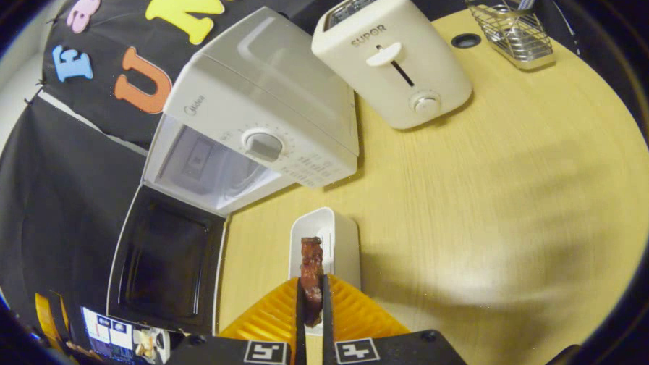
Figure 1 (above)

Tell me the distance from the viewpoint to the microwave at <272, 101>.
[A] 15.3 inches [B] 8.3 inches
B

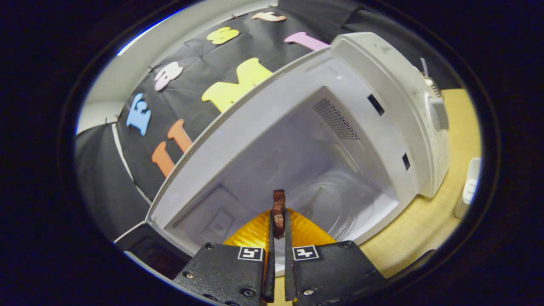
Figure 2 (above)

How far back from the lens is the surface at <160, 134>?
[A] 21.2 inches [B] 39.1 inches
A

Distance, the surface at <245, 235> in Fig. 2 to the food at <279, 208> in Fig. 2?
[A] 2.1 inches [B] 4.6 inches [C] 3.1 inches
A

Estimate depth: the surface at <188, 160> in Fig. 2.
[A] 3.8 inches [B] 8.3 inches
A

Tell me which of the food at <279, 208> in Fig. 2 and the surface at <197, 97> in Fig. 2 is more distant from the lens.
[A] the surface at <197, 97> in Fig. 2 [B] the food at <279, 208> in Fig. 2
A

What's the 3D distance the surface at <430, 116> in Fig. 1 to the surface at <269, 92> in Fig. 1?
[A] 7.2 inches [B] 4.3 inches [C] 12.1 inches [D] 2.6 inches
A

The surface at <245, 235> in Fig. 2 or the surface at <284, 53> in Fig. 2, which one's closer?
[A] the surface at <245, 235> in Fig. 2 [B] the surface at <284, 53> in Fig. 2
A

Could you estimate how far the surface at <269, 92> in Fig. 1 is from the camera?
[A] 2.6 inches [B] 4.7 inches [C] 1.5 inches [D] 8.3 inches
D

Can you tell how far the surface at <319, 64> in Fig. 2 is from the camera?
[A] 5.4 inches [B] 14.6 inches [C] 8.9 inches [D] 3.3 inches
D

